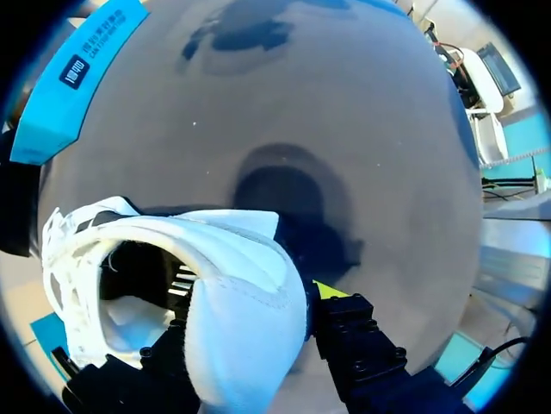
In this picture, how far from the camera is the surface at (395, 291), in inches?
5.4
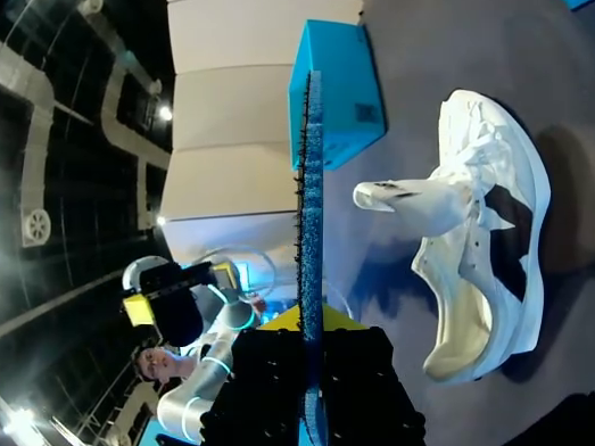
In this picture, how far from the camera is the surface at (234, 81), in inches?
77.5
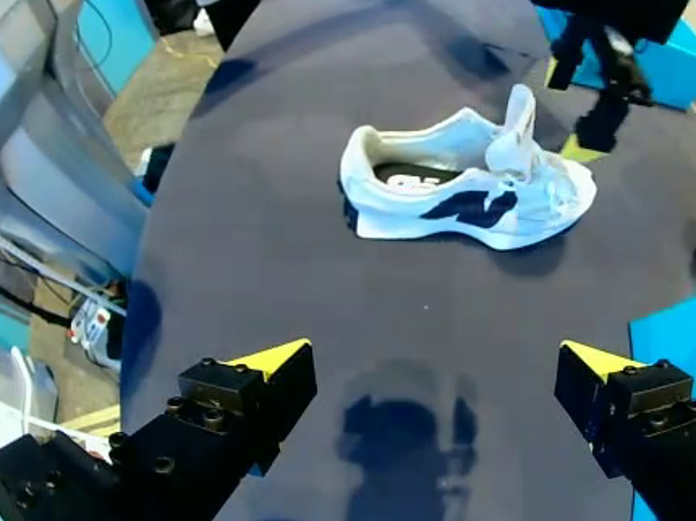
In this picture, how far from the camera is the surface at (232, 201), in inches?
17.0
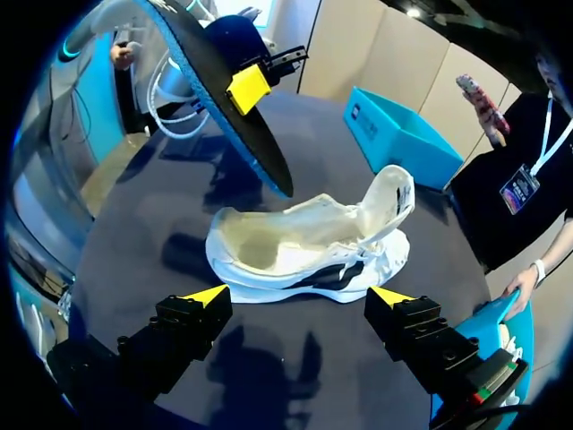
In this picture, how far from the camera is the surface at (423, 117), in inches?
65.2
